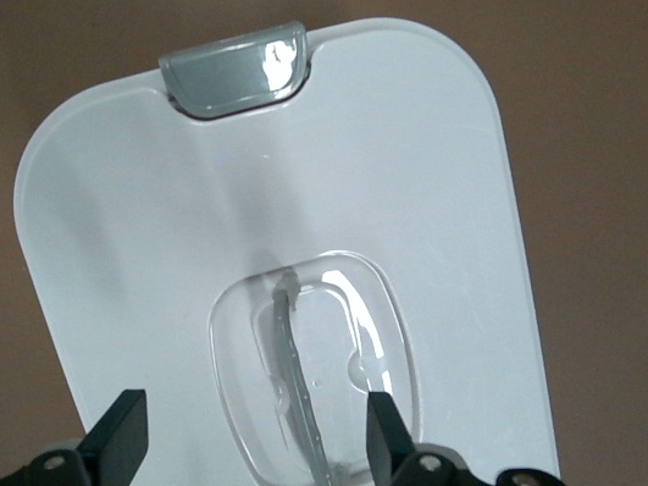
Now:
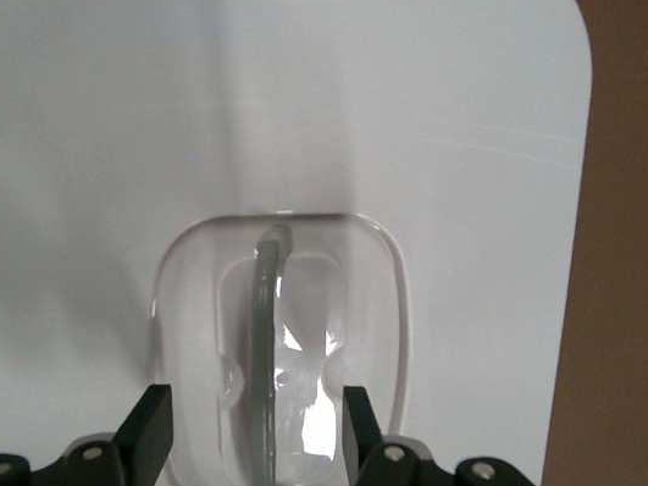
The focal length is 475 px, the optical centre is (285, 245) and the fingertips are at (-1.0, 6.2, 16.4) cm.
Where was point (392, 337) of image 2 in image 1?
[395, 334]
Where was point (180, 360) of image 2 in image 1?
[240, 385]
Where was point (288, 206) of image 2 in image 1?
[291, 259]
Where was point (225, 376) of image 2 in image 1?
[276, 390]
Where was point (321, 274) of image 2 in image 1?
[328, 299]
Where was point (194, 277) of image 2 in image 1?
[237, 324]
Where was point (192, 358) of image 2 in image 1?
[249, 382]
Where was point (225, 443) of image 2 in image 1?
[288, 440]
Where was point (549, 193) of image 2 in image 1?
[487, 206]
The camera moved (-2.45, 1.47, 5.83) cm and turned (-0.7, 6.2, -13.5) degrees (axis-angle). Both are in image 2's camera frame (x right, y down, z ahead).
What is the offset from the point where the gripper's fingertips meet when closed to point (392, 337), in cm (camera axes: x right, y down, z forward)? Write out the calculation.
In image 1: (395, 334)
Lens distortion: small
Without the rotation = (395, 334) rotated by (0.7, -6.2, 13.5) degrees = (320, 343)
Shift in x = 320 - 392 = -72 px
Pixels from centre = 320 - 285 = 35 px
Depth = (focal length · move right - pixels from centre · move ahead) / shift = (475 · (-2.45) - 35 · 5.83) / (-72) = (-1163.75 - 204.05) / (-72) = -1367.8 / (-72) = 19.0 cm
Right of the camera = (x - centre x) · depth / focal length = (392 - 285) · 19.0 / 475 = 4.3 cm
Down from the camera = (y - centre y) · depth / focal length = (337 - 245) · 19.0 / 475 = 3.7 cm
Offset = (right, down, depth) - fingertips = (4.3, 3.7, 19.0) - (-1.0, 6.2, 16.4) = (5.3, -2.5, 2.6) cm
Is that point where the fingertips would close? no
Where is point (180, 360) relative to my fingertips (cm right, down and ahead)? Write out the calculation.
In image 1: (240, 385)
Lens distortion: small
Without the rotation = (240, 385) rotated by (0.7, -6.2, 13.5) degrees = (157, 361)
Shift in x = 157 - 180 = -23 px
Pixels from centre = 157 - 285 = -128 px
Depth = (focal length · move right - pixels from centre · move ahead) / shift = (475 · (-2.45) - (-128) · 5.83) / (-23) = (-1163.75 - (-746.24)) / (-23) = -417.51 / (-23) = 18.2 cm
Right of the camera = (x - centre x) · depth / focal length = (180 - 285) · 18.2 / 475 = -4.0 cm
Down from the camera = (y - centre y) · depth / focal length = (360 - 245) · 18.2 / 475 = 4.4 cm
Offset = (right, down, depth) - fingertips = (-4.0, 4.4, 18.2) - (-1.0, 6.2, 16.4) = (-3.0, -1.8, 1.8) cm
Is that point where the fingertips would close? no
